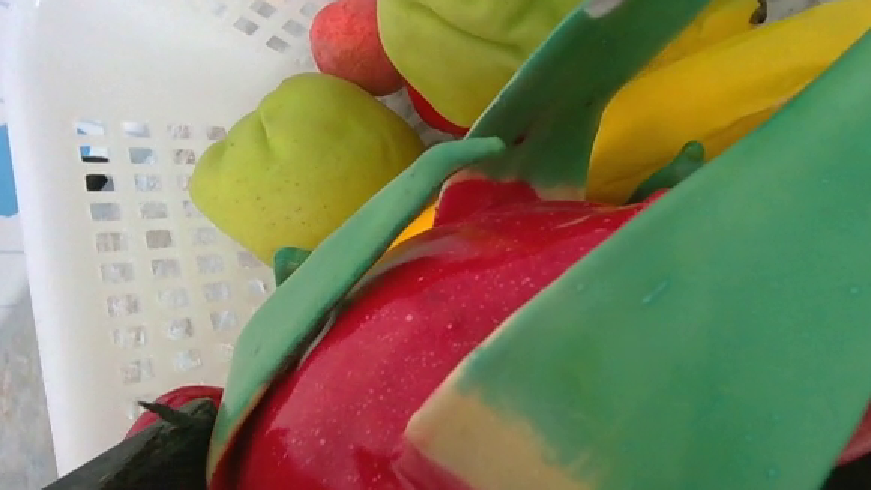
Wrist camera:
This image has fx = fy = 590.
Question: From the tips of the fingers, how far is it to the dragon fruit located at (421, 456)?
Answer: Looks like 33mm.

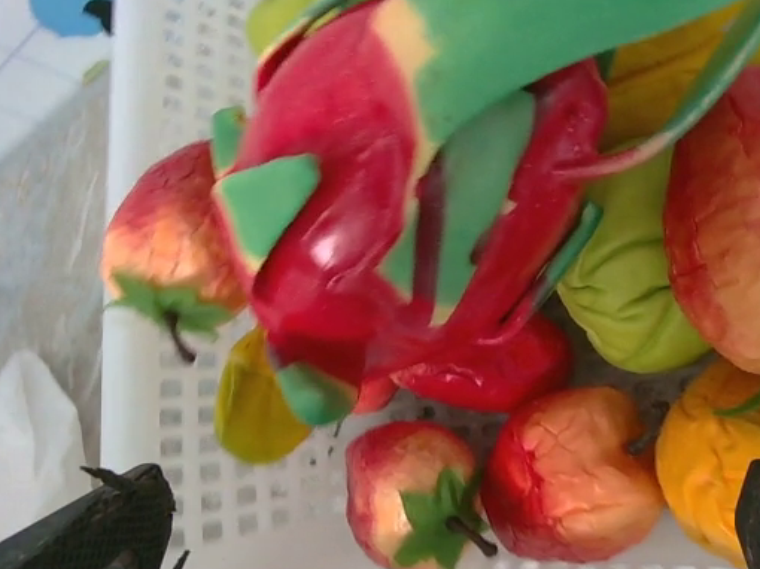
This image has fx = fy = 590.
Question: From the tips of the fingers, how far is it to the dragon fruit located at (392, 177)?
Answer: Looks like 59mm.

